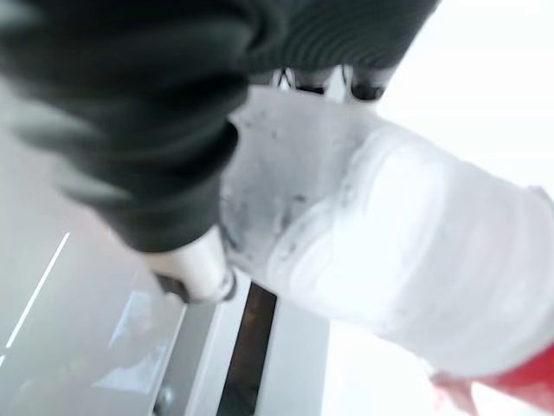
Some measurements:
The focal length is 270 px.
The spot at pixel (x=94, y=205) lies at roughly 6.3 cm from the camera.
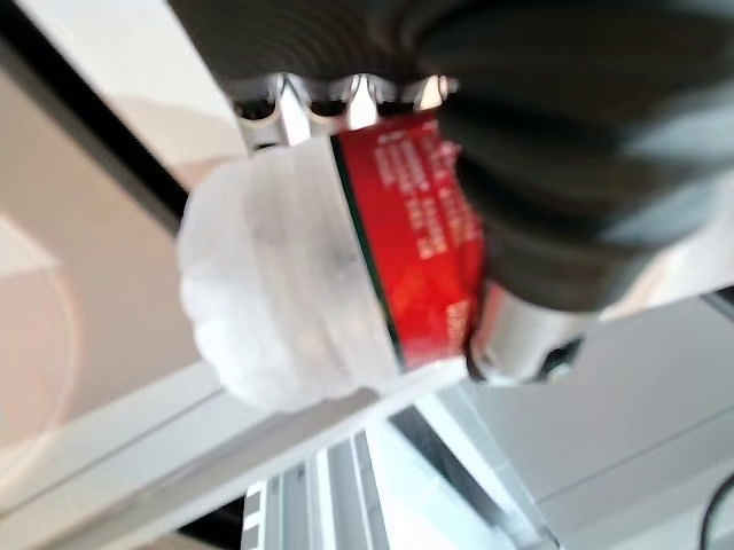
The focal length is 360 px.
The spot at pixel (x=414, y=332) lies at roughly 9.2 cm from the camera.
